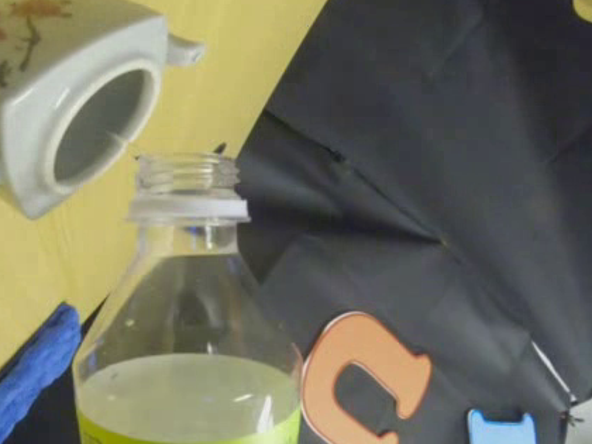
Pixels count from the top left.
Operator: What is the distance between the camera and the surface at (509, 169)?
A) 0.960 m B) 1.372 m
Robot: A)
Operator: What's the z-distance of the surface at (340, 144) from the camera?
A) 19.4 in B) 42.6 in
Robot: B)
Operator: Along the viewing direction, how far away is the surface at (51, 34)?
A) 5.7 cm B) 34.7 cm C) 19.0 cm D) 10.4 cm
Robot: D)
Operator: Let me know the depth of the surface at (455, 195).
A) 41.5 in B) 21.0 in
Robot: A)
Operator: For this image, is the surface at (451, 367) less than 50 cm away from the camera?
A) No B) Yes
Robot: A)
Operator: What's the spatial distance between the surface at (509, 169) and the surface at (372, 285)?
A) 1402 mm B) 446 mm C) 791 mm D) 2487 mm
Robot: B)
